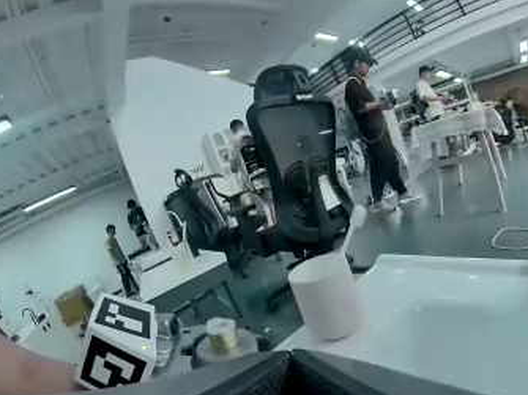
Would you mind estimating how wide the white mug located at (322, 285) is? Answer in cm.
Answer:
7.6 centimetres
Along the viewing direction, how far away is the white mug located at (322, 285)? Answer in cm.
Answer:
28.0 centimetres
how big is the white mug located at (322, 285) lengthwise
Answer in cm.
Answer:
11.2 centimetres
